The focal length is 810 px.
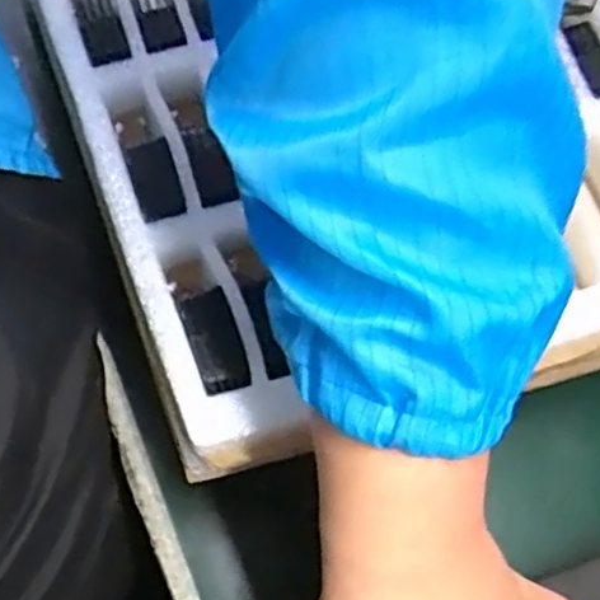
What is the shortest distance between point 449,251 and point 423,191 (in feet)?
0.058

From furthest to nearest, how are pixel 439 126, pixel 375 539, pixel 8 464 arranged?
pixel 8 464 → pixel 375 539 → pixel 439 126

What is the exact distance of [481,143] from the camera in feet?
0.705

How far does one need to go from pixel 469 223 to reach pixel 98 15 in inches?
9.21

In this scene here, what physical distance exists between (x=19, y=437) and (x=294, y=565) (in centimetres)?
14.9

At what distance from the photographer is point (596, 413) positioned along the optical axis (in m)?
0.411

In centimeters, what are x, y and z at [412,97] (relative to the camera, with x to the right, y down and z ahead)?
(2.6, -4.7, 20.8)

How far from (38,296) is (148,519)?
0.124 meters

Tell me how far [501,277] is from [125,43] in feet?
0.725

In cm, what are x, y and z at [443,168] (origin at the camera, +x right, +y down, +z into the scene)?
(3.5, -3.1, 21.3)

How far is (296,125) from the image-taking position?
22.2 centimetres

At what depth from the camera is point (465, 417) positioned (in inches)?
8.96

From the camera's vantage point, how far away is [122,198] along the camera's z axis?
335mm

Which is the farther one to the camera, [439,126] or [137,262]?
[137,262]

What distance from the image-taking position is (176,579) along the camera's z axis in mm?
362

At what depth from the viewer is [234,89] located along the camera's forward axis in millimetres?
237

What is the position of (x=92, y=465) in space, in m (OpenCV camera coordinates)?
(-0.103, 0.082, 0.385)

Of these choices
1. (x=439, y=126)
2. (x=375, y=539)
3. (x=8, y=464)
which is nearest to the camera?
(x=439, y=126)

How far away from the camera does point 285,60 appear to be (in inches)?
8.69

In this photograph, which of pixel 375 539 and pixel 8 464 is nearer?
pixel 375 539

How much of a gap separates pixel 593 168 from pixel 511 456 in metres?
0.133

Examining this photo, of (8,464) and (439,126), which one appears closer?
(439,126)

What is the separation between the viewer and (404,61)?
0.207 metres
